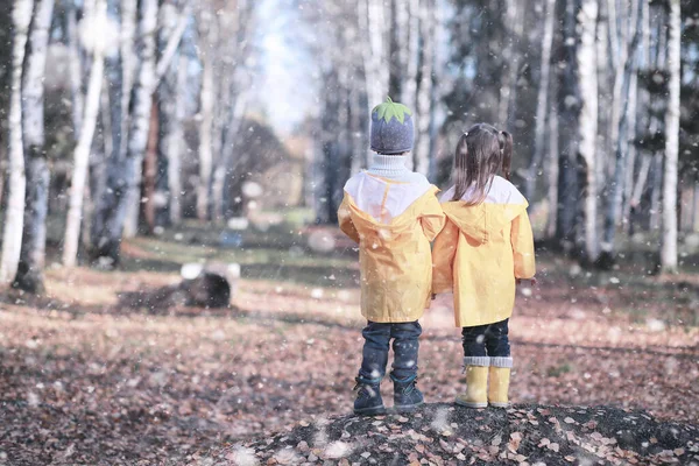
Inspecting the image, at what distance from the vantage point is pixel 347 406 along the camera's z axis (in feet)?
23.1

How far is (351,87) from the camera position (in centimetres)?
3064

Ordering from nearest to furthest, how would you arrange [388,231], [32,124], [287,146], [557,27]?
[388,231] < [32,124] < [557,27] < [287,146]

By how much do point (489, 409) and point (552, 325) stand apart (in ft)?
18.5

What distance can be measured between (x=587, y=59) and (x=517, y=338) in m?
7.06

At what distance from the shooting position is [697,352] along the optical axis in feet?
27.3

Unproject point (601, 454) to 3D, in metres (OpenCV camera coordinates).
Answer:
(1.63, 1.44, 4.70)

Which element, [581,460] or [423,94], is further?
[423,94]

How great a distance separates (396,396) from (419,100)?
14357mm

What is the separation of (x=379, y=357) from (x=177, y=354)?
4.42m

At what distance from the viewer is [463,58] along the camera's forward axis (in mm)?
27562

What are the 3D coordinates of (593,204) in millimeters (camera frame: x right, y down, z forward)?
(4903, -573, 14586)

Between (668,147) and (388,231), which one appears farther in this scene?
(668,147)

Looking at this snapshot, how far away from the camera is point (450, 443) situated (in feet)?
15.1

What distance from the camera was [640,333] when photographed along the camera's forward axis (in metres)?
9.37

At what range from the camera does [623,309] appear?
10969mm

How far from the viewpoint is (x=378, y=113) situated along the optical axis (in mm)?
4637

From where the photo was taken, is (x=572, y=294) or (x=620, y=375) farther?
(x=572, y=294)

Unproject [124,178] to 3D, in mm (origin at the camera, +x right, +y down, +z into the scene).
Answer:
(-4254, -1022, 13703)

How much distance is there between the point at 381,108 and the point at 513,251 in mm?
1277

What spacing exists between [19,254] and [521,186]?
1944 centimetres

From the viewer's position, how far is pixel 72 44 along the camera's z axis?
690 inches

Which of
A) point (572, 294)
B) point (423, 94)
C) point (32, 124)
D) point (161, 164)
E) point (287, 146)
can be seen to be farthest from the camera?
point (287, 146)
